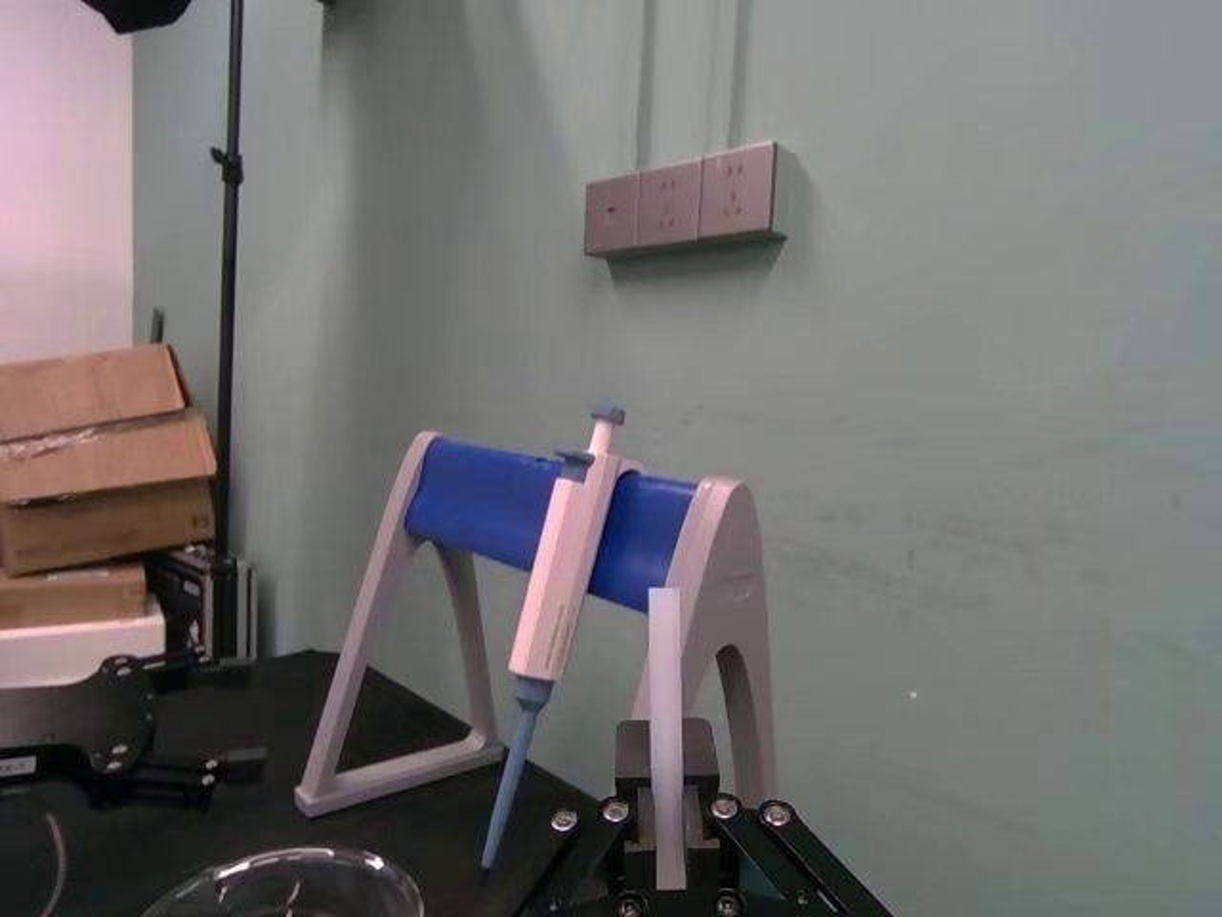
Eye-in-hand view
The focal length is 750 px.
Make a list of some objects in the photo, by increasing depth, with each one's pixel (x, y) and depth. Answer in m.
- blue pipette stand: [701, 539], 0.349 m
- white pipette: [579, 503], 0.386 m
- grey power socket: [737, 193], 0.771 m
- white box: [58, 654], 1.517 m
- cardboard box: [88, 595], 1.572 m
- cardboard box: [105, 455], 1.600 m

